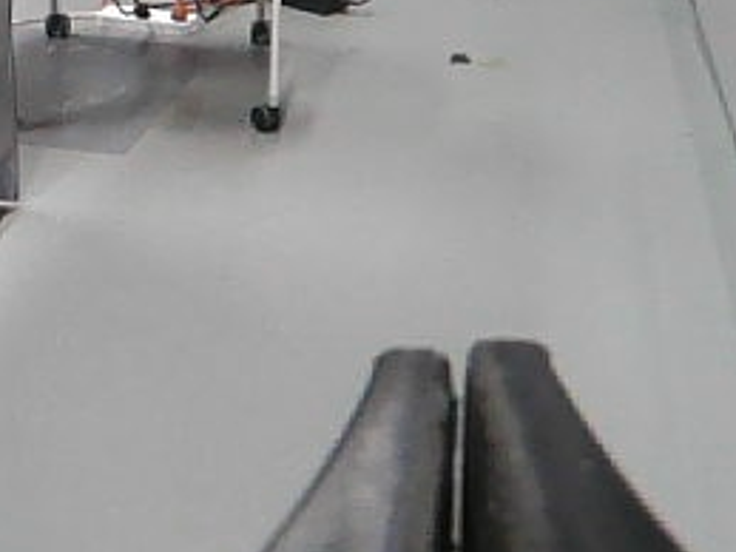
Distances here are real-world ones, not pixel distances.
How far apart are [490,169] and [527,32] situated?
0.818 m

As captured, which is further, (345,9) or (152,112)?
(345,9)

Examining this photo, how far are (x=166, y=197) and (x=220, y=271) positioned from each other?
0.277m

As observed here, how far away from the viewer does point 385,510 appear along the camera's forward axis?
9.1 centimetres

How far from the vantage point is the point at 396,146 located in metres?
2.576

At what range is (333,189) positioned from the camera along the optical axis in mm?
2395

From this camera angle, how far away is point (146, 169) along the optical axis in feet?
8.004

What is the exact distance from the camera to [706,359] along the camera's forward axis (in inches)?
76.36

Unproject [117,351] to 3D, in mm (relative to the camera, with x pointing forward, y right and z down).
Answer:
(1915, -330, 97)

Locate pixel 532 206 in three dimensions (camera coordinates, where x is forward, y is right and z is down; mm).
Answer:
(2362, 278, -116)

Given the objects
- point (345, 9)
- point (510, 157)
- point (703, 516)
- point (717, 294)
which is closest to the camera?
point (703, 516)

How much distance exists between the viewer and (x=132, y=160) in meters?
2.476

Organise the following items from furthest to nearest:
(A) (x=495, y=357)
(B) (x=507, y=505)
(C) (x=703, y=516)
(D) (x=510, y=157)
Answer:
1. (D) (x=510, y=157)
2. (C) (x=703, y=516)
3. (A) (x=495, y=357)
4. (B) (x=507, y=505)

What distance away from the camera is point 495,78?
293.7 centimetres

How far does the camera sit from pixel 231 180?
2417 millimetres

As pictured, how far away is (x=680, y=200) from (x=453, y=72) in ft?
2.350

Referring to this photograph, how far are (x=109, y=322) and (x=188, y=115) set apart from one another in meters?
0.783

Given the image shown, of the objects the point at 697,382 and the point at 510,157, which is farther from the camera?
the point at 510,157

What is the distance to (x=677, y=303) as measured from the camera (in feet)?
6.820

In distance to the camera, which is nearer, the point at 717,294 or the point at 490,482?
the point at 490,482

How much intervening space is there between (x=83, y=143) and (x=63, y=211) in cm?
28.0

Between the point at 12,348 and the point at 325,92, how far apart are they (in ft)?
3.530

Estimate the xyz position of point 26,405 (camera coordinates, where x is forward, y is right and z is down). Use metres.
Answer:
(1.797, -0.418, 0.156)
